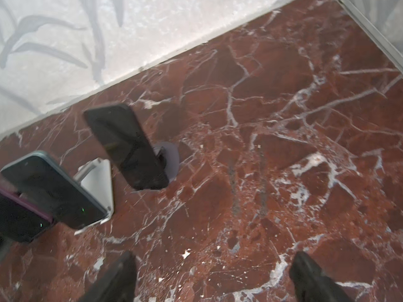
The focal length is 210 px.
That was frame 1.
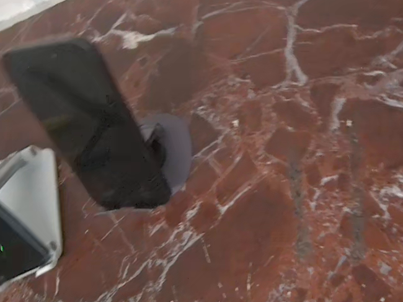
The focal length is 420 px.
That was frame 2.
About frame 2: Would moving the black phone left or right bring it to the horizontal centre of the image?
right
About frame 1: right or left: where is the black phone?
left
